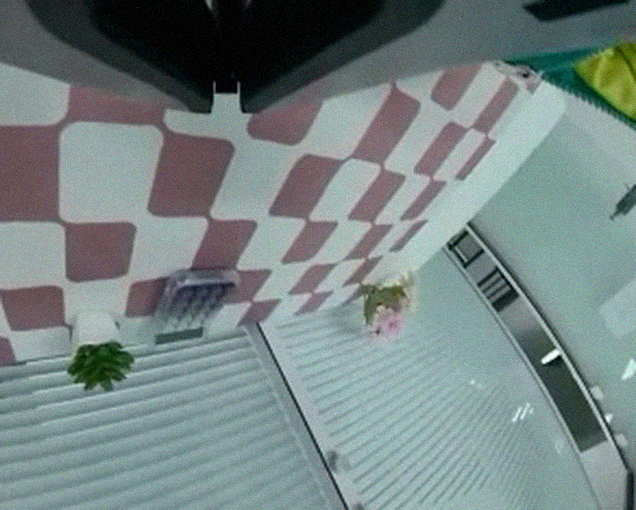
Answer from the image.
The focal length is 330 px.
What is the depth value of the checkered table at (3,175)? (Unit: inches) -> Estimated at 6.0 inches.
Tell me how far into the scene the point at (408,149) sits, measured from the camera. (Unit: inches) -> 16.1 inches, roughly.
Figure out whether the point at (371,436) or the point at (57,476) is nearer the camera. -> I'd say the point at (57,476).
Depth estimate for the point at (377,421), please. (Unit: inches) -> 24.8 inches, roughly.
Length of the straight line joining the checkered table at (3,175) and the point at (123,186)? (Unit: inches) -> Looks like 3.5 inches.
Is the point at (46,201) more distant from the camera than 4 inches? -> Yes
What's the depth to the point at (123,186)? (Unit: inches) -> Looks like 8.8 inches.
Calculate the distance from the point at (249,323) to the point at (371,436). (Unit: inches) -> I'd say 12.5 inches.
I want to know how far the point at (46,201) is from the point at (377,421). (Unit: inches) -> Looks like 26.0 inches.
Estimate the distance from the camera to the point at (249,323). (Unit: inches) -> About 22.6 inches from the camera.
